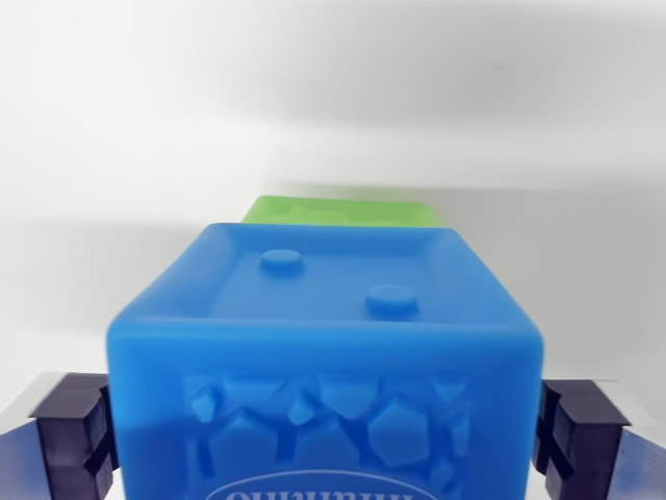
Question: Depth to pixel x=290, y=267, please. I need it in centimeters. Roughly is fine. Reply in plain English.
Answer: Close to 9cm.

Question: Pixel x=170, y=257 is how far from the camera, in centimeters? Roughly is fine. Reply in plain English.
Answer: It's about 17cm away.

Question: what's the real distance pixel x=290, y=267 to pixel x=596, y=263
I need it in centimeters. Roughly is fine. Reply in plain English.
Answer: About 12cm, straight-line.

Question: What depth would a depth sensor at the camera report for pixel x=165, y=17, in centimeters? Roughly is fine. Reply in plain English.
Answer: It's roughly 15cm from the lens.

